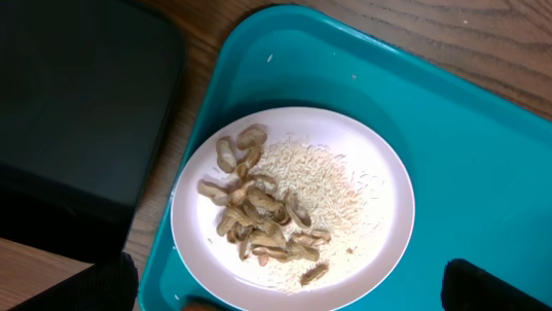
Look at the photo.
Guess how far point [119, 91] is from the lens. Answer in inches.
Answer: About 9.3 inches from the camera.
Find the distance between point [47, 173] and the camera. Answer in inches.
Answer: About 10.2 inches.
Calculate the distance from point [47, 173] to point [119, 91]. Answer in inches.
Answer: Roughly 3.5 inches.
Less than 20 inches between the lens and point [249, 168]?
Answer: Yep
